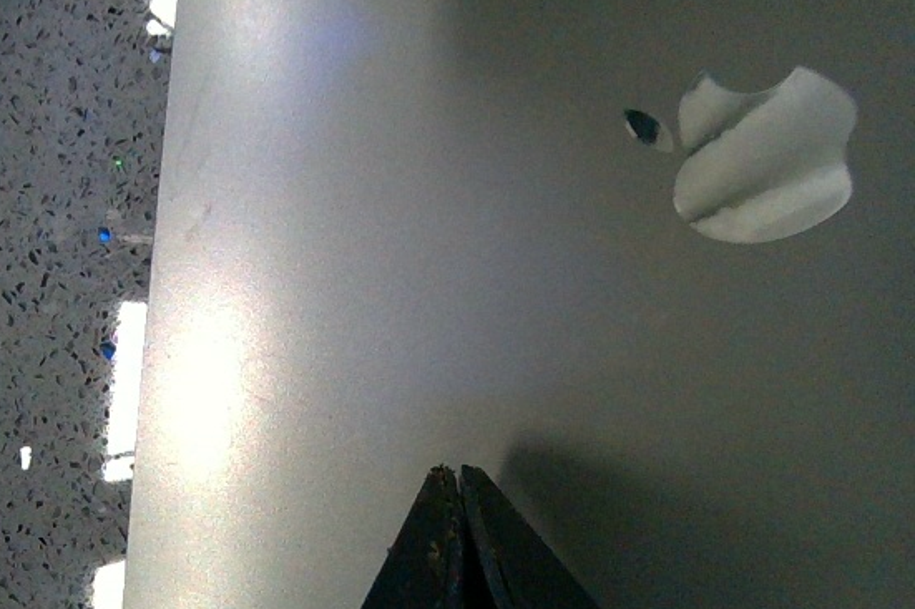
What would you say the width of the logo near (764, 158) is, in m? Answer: 0.025 m
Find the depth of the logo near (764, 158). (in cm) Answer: 10.7 cm
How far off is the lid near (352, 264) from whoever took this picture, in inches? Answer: 4.5 in
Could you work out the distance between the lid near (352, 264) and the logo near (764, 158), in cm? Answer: 7.0 cm
